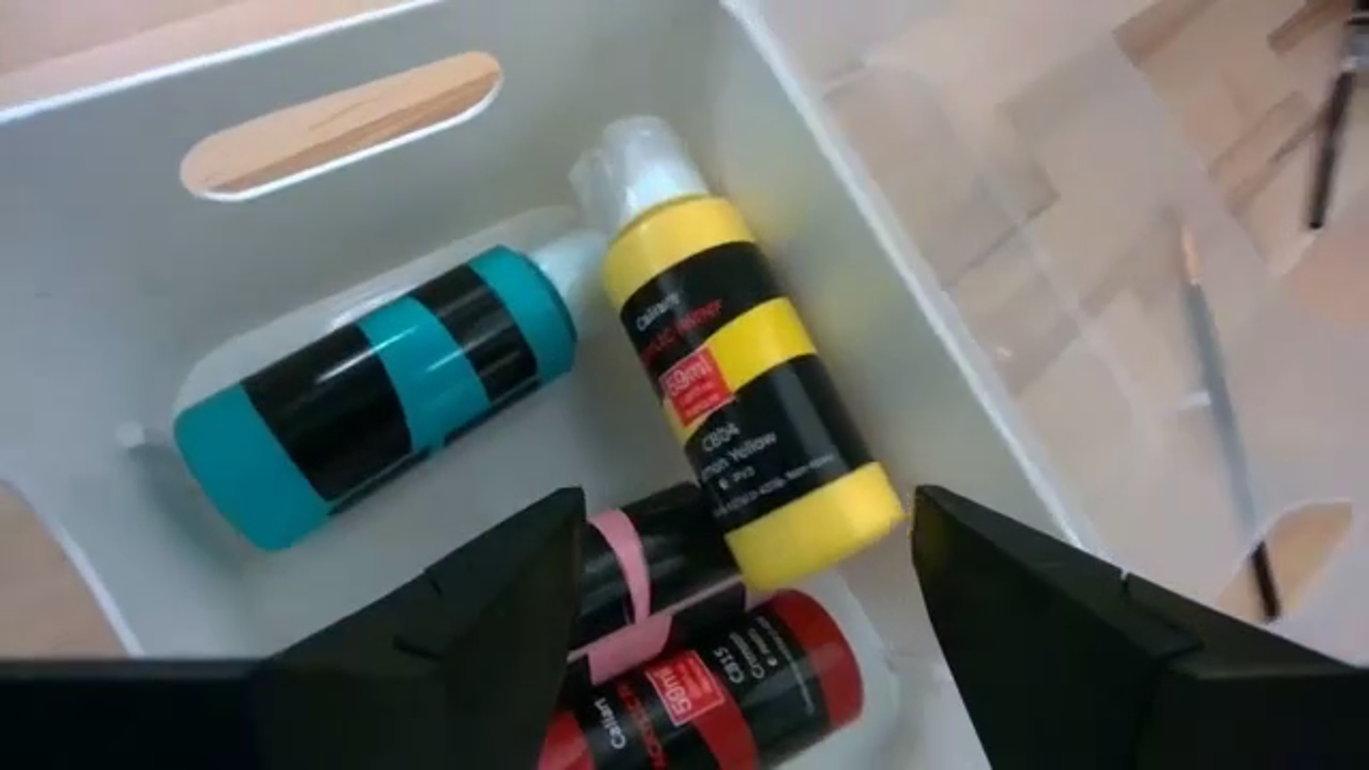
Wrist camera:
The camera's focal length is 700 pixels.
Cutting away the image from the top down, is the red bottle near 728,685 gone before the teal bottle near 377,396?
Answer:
no
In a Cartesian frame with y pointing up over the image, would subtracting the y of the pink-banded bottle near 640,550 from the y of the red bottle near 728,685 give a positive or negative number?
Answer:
negative
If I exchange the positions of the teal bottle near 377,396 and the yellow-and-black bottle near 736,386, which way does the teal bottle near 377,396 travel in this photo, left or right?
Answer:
right
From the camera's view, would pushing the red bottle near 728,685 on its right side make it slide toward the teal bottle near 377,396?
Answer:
yes
